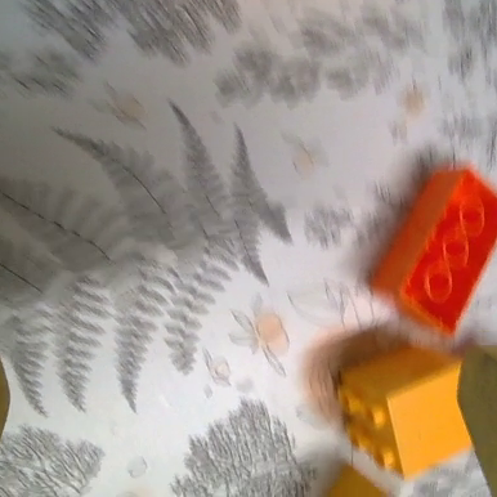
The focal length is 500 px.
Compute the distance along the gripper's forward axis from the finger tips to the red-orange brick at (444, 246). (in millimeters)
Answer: Around 103 millimeters
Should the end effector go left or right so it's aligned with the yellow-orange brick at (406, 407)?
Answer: Right
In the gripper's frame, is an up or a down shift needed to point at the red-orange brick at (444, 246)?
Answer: Down
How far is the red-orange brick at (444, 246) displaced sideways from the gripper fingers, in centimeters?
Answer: Right: 8.8 centimeters
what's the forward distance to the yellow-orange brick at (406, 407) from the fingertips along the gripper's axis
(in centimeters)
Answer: Around 5.8 centimeters
